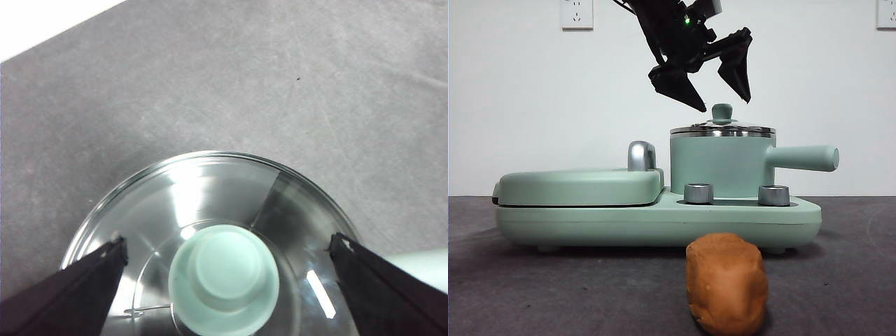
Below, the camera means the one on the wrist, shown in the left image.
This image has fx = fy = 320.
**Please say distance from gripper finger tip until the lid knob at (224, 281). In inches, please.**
0.6 inches

